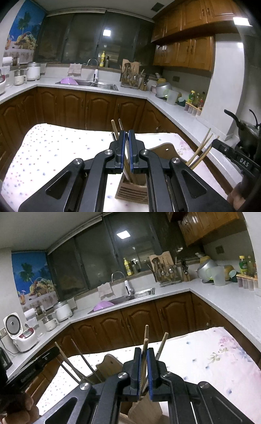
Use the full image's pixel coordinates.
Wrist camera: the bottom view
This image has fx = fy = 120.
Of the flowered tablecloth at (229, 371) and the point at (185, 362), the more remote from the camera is the point at (185, 362).
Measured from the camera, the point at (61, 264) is 1.92 m away.
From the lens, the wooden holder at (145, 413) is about 0.16 m away.
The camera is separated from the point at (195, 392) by 0.06 m.
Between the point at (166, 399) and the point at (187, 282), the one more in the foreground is the point at (166, 399).
